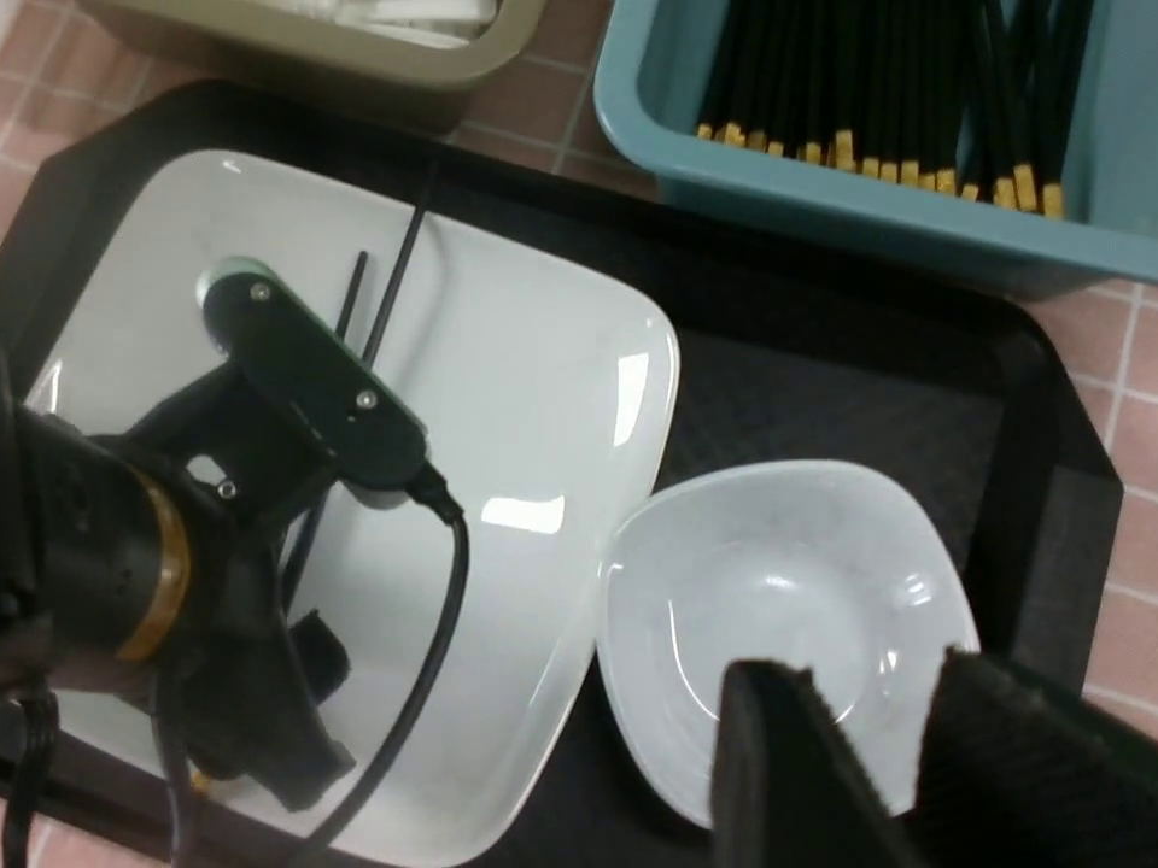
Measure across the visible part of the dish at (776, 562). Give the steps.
Physical size ≈ 13.0 cm
Edges: (598, 655), (975, 627)
Size in the image = √((975 - 598)² + (655 - 627)²) = 378 px
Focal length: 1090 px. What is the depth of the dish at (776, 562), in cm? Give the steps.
Depth = focal length × physical size / size in the image = 1090 × 13.0 / 378 = 37.5 cm
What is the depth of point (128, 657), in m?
0.26
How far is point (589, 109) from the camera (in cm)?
47.8
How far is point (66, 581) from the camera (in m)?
0.22
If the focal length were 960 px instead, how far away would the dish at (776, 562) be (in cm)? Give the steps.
Depth = focal length × physical size / size in the image = 960 × 13.0 / 378 = 33.0 cm
